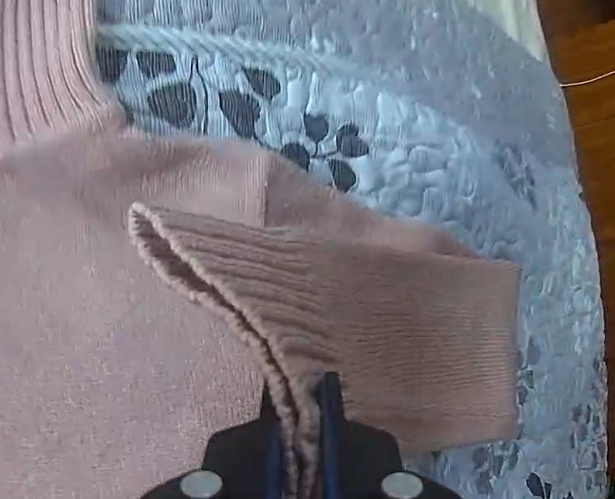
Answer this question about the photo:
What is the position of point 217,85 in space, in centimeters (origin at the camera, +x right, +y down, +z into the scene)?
(-4.9, -9.0, 26.7)

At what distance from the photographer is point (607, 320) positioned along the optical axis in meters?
1.356

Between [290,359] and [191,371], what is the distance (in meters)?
0.108

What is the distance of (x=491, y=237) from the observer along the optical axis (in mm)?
396

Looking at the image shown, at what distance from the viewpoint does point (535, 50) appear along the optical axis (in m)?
0.618

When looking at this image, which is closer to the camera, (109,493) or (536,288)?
(109,493)

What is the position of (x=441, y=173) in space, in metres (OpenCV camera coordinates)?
(0.095, -0.054, 0.350)

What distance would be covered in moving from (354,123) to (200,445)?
215 millimetres

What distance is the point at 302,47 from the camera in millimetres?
300

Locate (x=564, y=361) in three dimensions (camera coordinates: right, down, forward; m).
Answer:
(0.281, 0.120, 0.497)

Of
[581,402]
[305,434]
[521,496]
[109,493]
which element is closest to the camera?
[305,434]

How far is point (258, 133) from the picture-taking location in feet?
0.909

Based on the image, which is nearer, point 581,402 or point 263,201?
point 263,201

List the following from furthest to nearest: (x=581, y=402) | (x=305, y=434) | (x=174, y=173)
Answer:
(x=581, y=402) > (x=174, y=173) > (x=305, y=434)

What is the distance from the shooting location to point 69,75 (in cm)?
20.1

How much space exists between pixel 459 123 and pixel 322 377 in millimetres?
326

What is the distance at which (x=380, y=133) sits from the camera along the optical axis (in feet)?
1.079

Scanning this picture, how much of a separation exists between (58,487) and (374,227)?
0.744ft

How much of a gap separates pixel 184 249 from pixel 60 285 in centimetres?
10.4

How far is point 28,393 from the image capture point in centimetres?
17.6

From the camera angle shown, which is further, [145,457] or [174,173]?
[174,173]

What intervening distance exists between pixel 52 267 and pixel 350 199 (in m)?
0.178

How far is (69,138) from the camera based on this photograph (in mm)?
198
